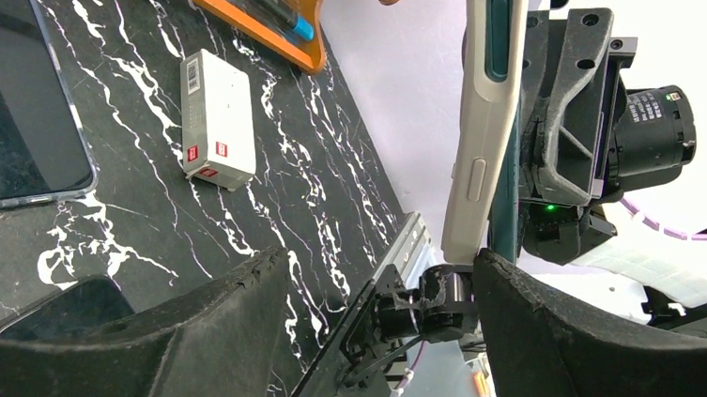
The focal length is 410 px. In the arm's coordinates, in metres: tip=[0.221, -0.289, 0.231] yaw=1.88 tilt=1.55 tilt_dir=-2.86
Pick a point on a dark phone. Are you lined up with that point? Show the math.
Dark phone: pixel (90, 304)
Going straight down, the gripper lands at: (379, 255)
Offset right in the picture ≈ 0.006 m, ignoring height (the point only appears left of the landing spot because of the viewpoint)
Offset up in the picture ≈ 0.028 m, ignoring height (the point only appears below the landing spot because of the viewpoint)
Picture right, in the arm's axes = (cos(yaw), sin(yaw)) = (cos(1.88), sin(1.88)) = (-0.304, 0.953)
Picture up, in the arm's axes = (-sin(yaw), cos(yaw)) = (-0.953, -0.304)
Move = offset right × picture right + offset up × picture up = 0.006 × (-0.304, 0.953) + 0.028 × (-0.953, -0.304) = (-0.029, -0.003) m
New position = tip + move = (0.221, -0.289) + (-0.029, -0.003) = (0.192, -0.292) m
Length of the move = √((-0.029)² + (-0.003)²) = 0.029 m
Lined up (within 0.02 m)? 0.029 ≥ 0.02, so no
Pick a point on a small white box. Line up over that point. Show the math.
Small white box: pixel (215, 85)
Going straight down, the gripper lands at: (379, 255)
Offset right in the picture ≈ 0.007 m, ignoring height (the point only appears left of the landing spot because of the viewpoint)
Offset up in the picture ≈ 0.231 m
Picture right, in the arm's axes = (cos(yaw), sin(yaw)) = (cos(1.88), sin(1.88)) = (-0.304, 0.953)
Picture up, in the arm's axes = (-sin(yaw), cos(yaw)) = (-0.953, -0.304)
Move = offset right × picture right + offset up × picture up = 0.007 × (-0.304, 0.953) + 0.231 × (-0.953, -0.304) = (-0.222, -0.064) m
New position = tip + move = (0.221, -0.289) + (-0.222, -0.064) = (-0.001, -0.353) m
Length of the move = √((-0.222)² + (-0.064)²) = 0.231 m
Lined up before the move (within 0.02 m)? 0.231 ≥ 0.02, so no
